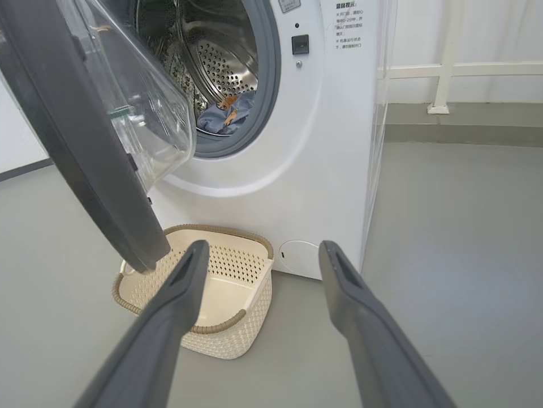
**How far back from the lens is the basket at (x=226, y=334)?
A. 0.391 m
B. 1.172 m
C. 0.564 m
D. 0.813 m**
A

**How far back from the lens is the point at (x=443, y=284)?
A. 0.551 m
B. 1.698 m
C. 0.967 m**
A

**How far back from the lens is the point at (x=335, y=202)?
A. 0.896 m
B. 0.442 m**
B

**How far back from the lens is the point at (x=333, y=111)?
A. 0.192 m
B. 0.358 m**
B

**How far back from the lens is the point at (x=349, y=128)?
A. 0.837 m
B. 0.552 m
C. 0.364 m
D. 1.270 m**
C

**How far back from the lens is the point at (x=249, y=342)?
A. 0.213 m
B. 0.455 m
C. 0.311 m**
B

